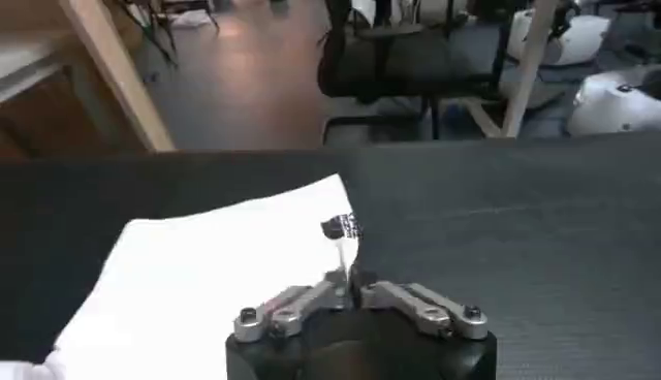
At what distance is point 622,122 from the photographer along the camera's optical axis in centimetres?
136.5

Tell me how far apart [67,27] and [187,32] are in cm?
327.0

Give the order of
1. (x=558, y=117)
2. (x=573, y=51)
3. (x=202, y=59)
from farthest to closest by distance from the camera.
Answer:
1. (x=202, y=59)
2. (x=573, y=51)
3. (x=558, y=117)

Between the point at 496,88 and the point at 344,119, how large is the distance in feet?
2.996

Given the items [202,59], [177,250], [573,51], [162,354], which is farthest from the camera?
[202,59]

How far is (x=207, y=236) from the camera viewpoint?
26.6 centimetres

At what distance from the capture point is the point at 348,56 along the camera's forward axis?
1216mm

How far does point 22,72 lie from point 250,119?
1.451 meters

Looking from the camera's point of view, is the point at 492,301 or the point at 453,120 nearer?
the point at 492,301

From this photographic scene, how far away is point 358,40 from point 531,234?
3.630 ft

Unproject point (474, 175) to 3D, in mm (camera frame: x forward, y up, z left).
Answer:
(296, 19, -122)

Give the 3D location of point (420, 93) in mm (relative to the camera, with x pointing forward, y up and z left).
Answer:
(1259, 380, -319)

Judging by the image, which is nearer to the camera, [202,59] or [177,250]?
[177,250]

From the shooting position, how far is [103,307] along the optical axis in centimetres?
22.6

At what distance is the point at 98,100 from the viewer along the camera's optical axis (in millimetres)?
948

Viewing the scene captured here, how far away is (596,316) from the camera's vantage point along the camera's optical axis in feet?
0.643

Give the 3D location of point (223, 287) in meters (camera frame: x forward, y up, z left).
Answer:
(0.231, -0.061, 0.075)

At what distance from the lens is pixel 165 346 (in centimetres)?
20.3

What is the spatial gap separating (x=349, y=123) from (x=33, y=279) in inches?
67.88

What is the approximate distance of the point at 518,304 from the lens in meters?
0.206

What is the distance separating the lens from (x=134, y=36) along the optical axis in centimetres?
337.1

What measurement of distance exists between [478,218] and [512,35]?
240.3 cm

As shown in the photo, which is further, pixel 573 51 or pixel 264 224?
pixel 573 51
